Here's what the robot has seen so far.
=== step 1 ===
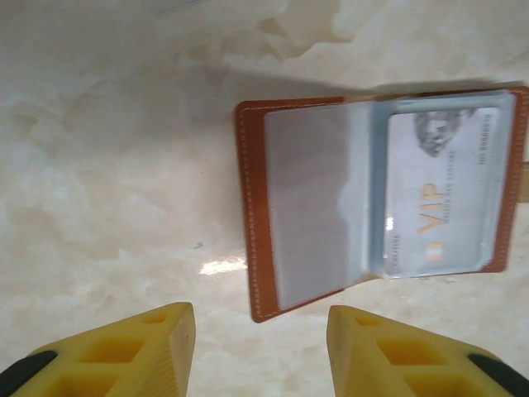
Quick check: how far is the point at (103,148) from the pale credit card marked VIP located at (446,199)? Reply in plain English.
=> Approximately 0.182 m.
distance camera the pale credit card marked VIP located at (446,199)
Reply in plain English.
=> Approximately 0.168 m.
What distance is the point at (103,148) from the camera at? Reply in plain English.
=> I'd say 0.171 m.
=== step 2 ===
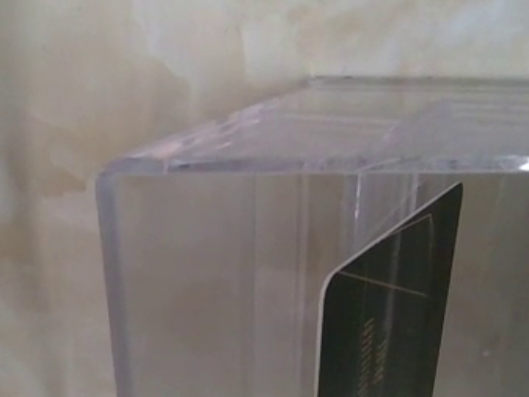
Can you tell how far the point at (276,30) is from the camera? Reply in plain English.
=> About 0.136 m.
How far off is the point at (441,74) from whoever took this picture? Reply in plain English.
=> That's 0.134 m.
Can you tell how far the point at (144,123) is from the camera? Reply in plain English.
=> 0.147 m from the camera.
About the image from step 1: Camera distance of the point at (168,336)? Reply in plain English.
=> Estimated at 0.071 m.
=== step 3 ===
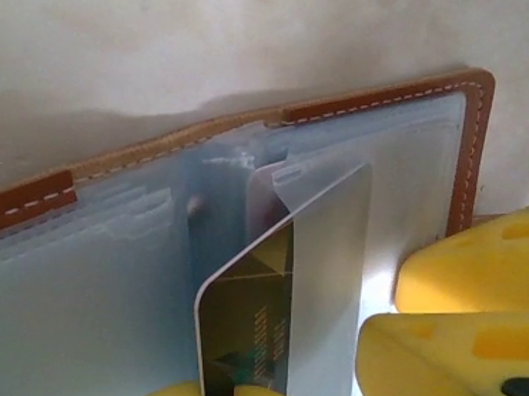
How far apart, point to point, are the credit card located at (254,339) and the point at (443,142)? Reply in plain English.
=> It's about 0.069 m.
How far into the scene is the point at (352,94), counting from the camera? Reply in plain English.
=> 0.116 m or so.
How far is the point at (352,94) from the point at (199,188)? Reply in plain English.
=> It comes to 0.039 m.
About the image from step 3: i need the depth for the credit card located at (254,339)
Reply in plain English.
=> Somewhere near 0.096 m.
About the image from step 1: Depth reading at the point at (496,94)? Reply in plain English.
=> It's 0.155 m away.
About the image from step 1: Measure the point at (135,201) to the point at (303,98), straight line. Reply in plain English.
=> Somewhere around 0.106 m.
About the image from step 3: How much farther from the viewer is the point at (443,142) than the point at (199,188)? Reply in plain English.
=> Around 0.036 m deeper.
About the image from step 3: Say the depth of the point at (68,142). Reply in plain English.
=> Roughly 0.087 m from the viewpoint.
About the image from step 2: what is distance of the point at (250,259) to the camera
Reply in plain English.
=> Depth: 0.151 m.
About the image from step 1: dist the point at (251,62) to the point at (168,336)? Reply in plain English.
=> About 0.134 m.
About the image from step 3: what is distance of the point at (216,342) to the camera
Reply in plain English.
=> About 0.088 m from the camera.
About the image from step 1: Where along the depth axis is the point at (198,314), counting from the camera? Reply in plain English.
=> About 0.200 m.
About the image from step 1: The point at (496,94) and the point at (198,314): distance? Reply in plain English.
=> 0.200 m
